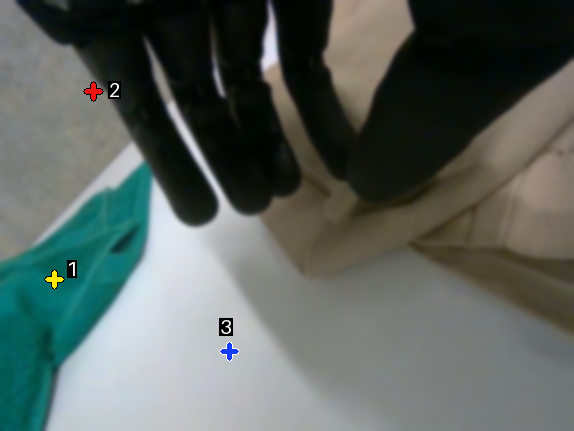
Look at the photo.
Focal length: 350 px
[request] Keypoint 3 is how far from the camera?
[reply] 14.9 centimetres
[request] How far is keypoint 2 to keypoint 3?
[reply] 51.0 centimetres
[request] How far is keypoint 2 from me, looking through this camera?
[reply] 51.4 centimetres
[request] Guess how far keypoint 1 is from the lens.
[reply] 24.9 centimetres
